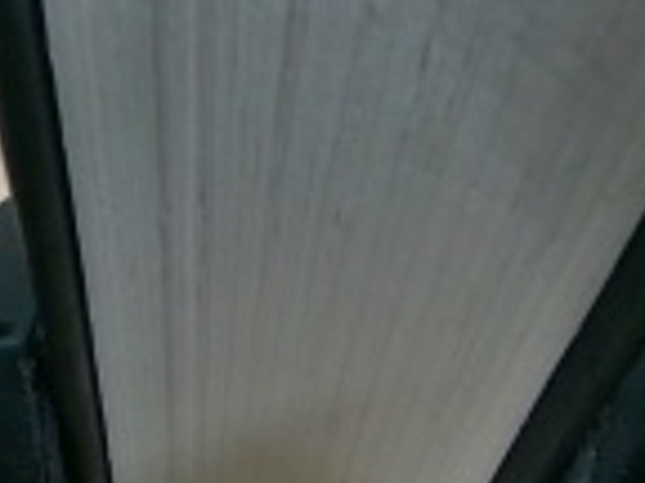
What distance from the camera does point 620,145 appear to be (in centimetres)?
5.8

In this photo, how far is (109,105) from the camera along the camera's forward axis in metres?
0.06

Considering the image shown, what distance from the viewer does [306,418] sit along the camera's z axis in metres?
0.08

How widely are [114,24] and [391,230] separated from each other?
0.87 inches

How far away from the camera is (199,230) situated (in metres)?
0.07

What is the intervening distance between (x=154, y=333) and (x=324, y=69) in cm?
2.7

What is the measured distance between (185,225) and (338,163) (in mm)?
12

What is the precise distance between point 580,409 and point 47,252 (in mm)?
41

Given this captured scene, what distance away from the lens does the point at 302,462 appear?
0.08 meters

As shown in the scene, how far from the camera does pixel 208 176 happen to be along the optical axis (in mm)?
62

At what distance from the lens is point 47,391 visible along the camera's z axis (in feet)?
0.26

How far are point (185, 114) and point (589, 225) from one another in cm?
2.6

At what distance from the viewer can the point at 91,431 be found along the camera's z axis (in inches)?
3.17

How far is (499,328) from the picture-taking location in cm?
7.0

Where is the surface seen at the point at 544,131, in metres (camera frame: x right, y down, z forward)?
(0.012, -0.006, 0.057)

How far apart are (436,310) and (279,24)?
0.082 feet

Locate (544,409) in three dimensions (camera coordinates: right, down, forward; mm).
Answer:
(17, 13, 76)

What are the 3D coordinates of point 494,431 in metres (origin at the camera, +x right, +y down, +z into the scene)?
(0.013, 0.015, 0.079)
